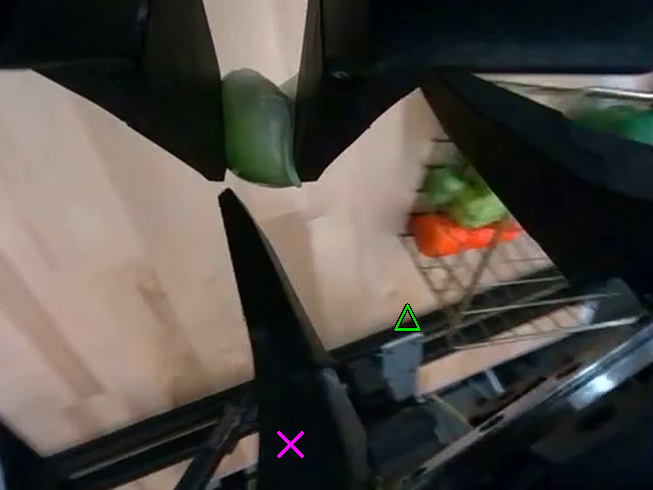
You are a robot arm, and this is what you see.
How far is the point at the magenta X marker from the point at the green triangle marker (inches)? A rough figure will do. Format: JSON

{"estimate_in": 18}

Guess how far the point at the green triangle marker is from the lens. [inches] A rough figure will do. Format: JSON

{"estimate_in": 21}

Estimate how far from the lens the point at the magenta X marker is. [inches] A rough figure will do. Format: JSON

{"estimate_in": 3}

